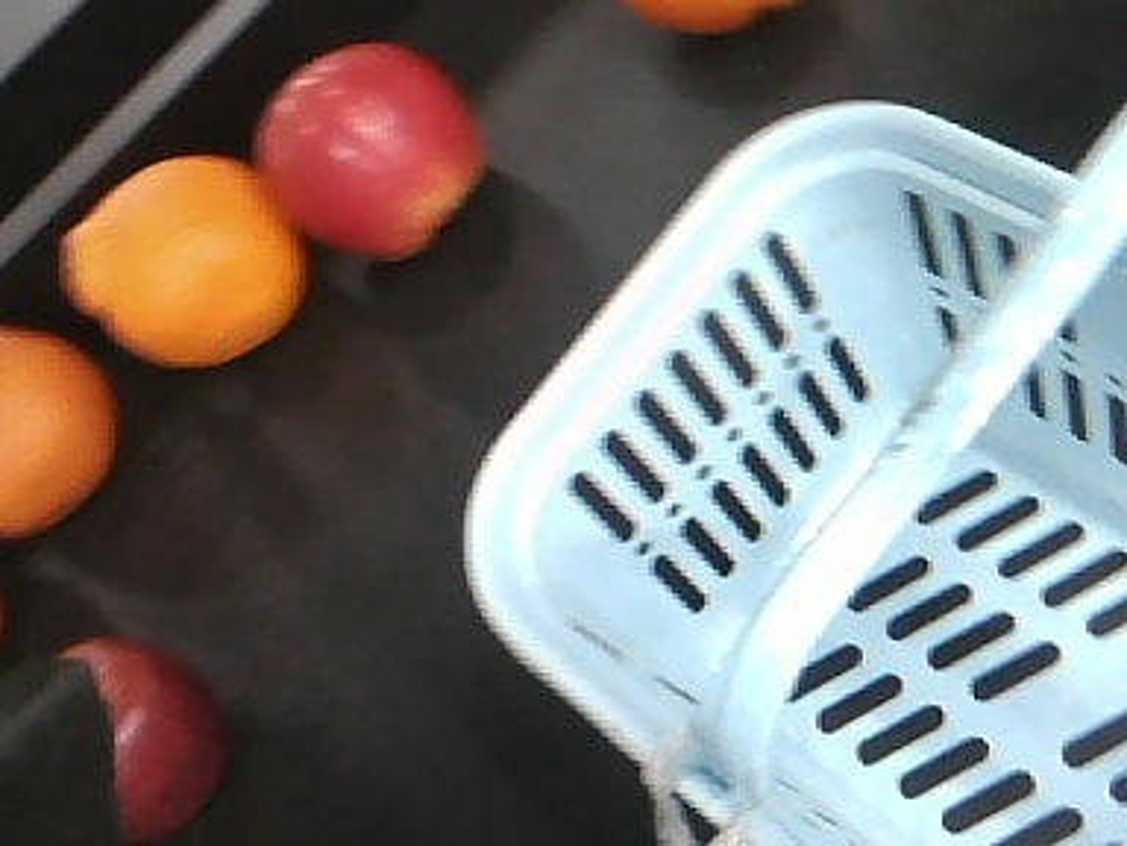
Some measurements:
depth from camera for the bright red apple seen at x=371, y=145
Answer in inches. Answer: 24.0 in.
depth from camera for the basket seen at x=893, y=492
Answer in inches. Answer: 10.4 in.
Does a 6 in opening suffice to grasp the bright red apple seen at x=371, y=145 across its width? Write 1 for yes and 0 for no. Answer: 1
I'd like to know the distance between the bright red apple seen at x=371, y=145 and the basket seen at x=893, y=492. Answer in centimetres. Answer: 39.8 cm.
